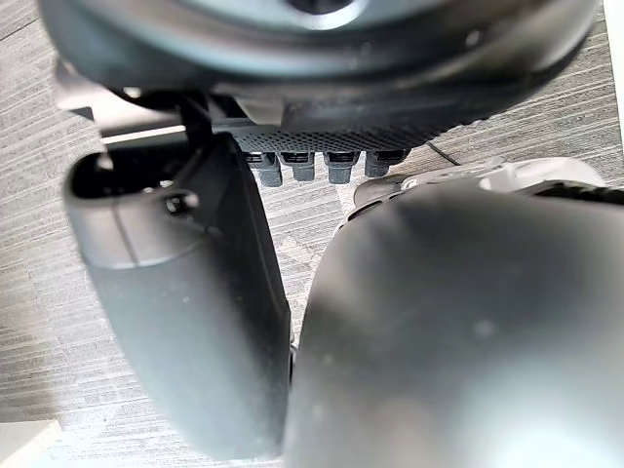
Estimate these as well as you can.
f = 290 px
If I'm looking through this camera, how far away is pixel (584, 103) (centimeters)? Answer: Looks like 52.3cm.
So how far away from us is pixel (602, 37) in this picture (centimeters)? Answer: I'd estimate 49.7cm.
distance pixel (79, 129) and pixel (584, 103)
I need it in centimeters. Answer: About 105.0cm, straight-line.
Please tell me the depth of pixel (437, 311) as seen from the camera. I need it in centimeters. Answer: Looks like 6.1cm.
